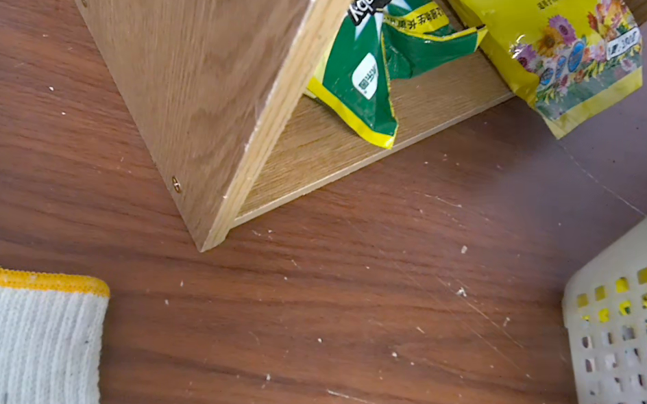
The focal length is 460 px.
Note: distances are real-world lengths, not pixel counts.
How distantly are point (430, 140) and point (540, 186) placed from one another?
0.259ft

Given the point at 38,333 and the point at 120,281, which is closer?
the point at 38,333

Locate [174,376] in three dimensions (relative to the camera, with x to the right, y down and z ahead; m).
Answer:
(-0.063, 0.069, 0.185)

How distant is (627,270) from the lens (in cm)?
22.9

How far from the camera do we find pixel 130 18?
0.166 meters

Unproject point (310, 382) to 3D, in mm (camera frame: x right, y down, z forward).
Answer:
(-6, 78, 208)

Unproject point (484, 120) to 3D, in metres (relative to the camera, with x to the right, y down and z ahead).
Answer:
(0.100, -0.047, 0.307)

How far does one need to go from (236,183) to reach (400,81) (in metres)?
0.154

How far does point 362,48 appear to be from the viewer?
0.686ft

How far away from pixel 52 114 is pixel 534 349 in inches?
10.62

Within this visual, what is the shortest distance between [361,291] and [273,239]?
0.051 meters

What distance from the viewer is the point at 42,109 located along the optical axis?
19.9cm

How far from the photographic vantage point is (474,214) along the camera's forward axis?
27.7 cm

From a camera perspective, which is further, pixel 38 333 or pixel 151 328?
pixel 151 328

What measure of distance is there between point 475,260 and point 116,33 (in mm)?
211

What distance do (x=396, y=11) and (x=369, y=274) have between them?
4.70 inches

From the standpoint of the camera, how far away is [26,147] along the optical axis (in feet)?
0.627

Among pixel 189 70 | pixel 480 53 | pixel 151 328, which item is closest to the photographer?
pixel 189 70

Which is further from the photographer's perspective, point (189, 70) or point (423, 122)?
point (423, 122)

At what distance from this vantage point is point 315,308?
0.220 meters

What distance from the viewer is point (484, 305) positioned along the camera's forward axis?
25.9cm

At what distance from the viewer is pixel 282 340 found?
0.685 feet

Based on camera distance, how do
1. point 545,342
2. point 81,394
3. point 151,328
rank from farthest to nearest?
point 545,342 > point 151,328 > point 81,394
